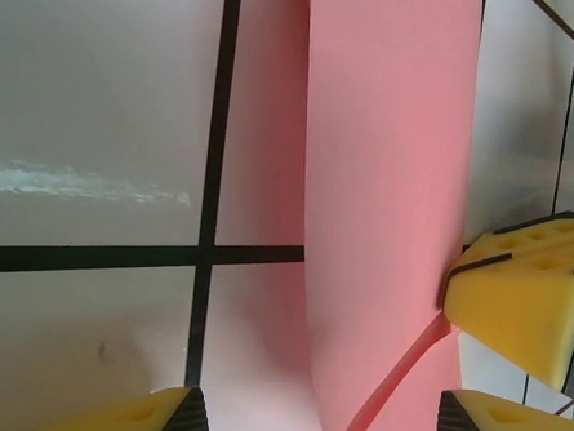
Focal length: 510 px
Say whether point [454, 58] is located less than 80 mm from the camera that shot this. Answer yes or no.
no

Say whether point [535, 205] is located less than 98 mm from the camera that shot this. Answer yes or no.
no

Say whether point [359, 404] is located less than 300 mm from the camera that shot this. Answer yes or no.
yes

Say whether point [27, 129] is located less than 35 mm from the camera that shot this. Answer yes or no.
no

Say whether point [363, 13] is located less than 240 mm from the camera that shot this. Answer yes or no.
yes

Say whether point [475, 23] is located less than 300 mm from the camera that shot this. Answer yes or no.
yes

